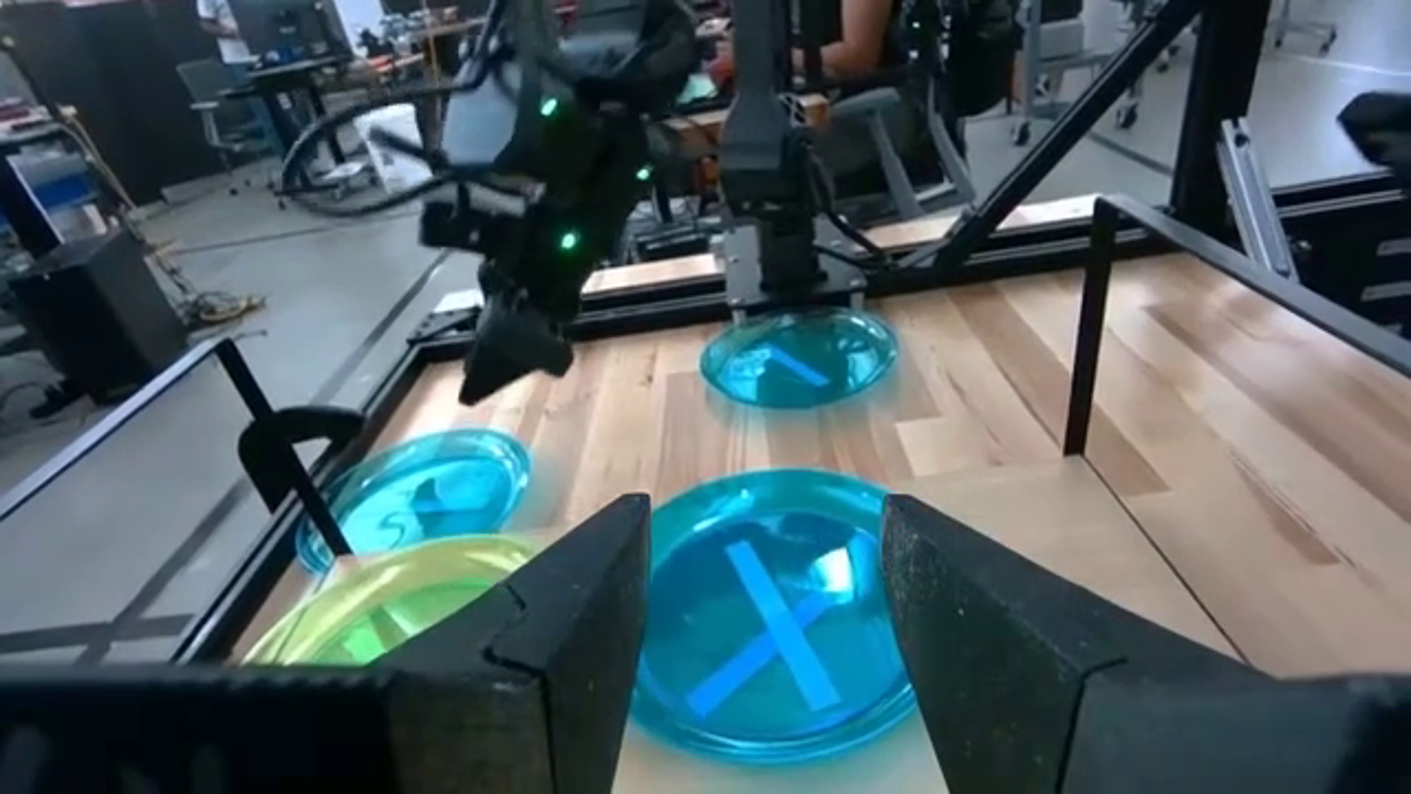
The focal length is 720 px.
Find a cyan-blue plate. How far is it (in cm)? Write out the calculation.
Position in the image: (796, 360)
Opposite edges: (702, 358), (896, 358)
Size in pixels = 896 - 702 = 194 px
Physical size ≈ 15.4 cm
Distance from the camera = focal length * physical size / size in pixels = 720 * 15.4 / 194 = 57.2 cm
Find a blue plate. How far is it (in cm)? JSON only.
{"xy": [772, 673], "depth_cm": 28.5}
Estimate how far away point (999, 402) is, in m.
0.492
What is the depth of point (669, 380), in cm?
59.4
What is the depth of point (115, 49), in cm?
454.6
